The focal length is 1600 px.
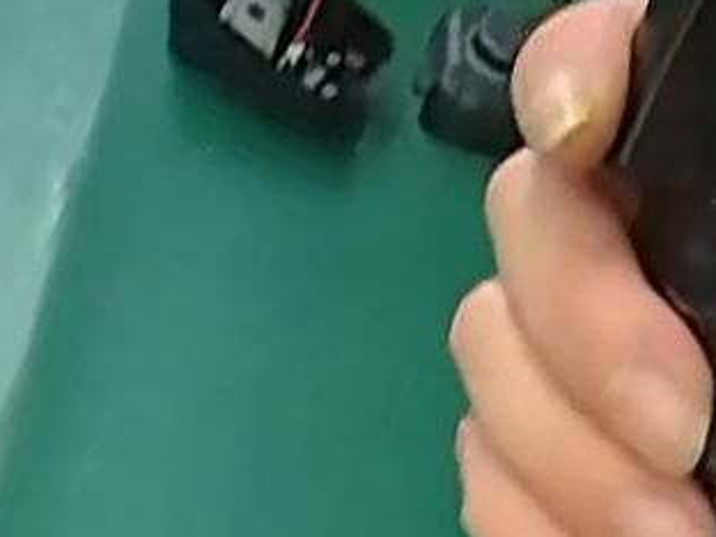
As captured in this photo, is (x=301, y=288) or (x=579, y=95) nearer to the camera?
(x=579, y=95)

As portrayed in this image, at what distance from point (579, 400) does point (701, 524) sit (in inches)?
0.81

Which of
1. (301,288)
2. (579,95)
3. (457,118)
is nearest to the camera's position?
(579,95)

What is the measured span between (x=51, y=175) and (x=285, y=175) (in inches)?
2.74

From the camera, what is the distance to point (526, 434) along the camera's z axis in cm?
20.9

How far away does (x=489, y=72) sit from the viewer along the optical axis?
48.8 cm

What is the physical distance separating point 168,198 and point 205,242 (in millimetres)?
21

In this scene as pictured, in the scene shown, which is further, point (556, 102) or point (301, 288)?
point (301, 288)

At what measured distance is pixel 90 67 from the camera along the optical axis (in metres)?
0.502

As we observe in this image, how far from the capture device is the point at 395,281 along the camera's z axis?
0.450 metres

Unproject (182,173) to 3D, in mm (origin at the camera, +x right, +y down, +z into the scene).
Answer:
(-52, -28, 476)

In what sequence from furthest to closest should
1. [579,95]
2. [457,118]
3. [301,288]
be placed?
[457,118] > [301,288] > [579,95]

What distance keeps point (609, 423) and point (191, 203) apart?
0.929ft

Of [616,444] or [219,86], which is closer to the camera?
[616,444]

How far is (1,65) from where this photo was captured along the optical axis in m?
0.501

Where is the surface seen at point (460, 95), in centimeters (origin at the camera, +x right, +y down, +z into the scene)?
(3.1, -5.3, 49.7)

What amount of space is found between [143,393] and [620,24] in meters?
0.248

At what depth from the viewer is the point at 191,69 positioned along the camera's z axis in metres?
0.494

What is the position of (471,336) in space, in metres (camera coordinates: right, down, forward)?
(0.016, 0.009, 0.222)

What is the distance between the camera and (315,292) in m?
0.451

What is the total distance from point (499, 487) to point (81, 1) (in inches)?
14.07

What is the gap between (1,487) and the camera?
399 millimetres

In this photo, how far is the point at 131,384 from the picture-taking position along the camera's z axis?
425 millimetres
